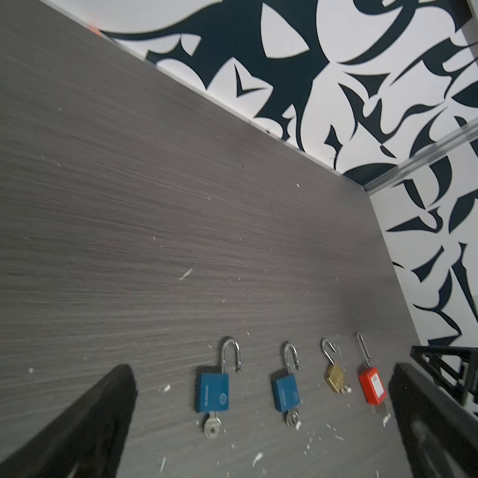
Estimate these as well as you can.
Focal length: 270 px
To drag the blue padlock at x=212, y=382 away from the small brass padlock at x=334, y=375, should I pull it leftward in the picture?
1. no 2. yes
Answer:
2
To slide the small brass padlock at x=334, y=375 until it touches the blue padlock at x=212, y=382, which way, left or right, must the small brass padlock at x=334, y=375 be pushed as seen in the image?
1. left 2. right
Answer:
1
